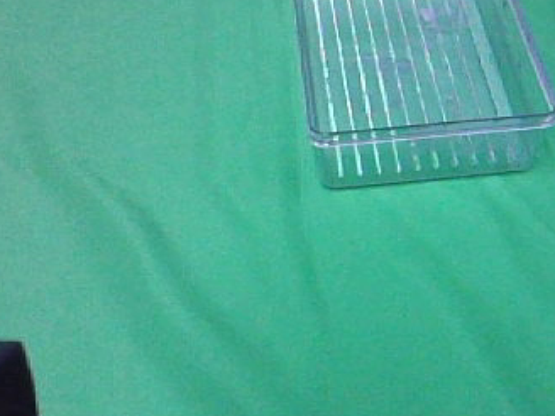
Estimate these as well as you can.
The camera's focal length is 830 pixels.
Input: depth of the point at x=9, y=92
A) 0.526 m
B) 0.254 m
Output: A
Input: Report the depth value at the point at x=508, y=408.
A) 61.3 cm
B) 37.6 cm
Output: B
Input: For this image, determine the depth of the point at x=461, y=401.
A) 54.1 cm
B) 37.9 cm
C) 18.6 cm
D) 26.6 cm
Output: B
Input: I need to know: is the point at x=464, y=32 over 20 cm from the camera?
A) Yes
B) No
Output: A
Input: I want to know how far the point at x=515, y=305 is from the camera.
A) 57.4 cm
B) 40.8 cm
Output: B
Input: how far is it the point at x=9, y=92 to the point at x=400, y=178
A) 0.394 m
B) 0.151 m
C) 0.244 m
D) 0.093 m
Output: C
